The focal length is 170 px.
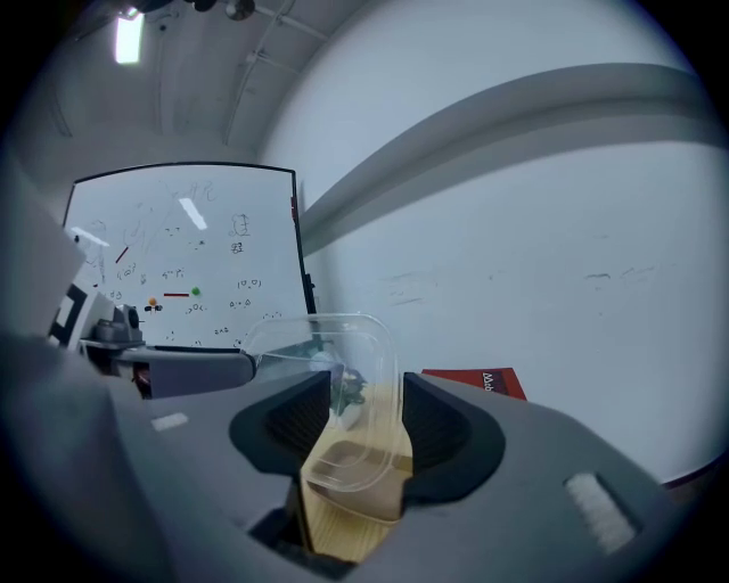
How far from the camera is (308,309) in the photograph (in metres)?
0.76

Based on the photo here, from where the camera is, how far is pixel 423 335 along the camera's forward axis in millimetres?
610

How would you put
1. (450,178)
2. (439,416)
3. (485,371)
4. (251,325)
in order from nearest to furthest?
(439,416) → (485,371) → (450,178) → (251,325)

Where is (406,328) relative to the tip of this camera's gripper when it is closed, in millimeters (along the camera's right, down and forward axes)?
(163, 112, 554)

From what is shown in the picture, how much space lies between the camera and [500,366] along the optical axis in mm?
419

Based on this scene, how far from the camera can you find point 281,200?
0.72 metres

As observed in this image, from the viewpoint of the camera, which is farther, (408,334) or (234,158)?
(234,158)

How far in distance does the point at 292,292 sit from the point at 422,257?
556 mm

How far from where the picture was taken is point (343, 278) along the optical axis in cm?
90.7

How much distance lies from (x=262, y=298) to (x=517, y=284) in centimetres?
88.2

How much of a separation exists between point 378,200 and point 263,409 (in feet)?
2.51

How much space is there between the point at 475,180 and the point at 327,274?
85.4cm

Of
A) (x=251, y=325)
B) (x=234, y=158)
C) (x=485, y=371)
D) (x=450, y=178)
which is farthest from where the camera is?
(x=234, y=158)

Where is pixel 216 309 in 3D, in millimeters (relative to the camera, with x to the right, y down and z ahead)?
(-567, 84, 525)

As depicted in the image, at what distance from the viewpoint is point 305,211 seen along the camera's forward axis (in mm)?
815

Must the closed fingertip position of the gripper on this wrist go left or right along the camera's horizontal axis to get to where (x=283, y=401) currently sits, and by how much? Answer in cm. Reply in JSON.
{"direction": "left", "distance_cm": 2.6}

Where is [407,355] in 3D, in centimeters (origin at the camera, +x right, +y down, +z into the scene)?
(16.6, 28.4, 66.7)

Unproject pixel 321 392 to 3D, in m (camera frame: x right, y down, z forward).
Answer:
(-0.026, 0.061, 0.088)

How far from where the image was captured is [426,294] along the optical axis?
0.59 metres

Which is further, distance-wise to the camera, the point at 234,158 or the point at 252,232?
the point at 234,158

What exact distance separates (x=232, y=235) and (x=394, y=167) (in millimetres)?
694

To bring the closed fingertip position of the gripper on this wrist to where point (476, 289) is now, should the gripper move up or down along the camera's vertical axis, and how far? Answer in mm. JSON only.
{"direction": "up", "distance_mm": 44}

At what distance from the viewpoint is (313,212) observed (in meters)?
0.84

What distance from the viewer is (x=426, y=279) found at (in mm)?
582

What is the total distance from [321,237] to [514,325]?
3.357 feet

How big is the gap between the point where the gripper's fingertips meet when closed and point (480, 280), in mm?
496
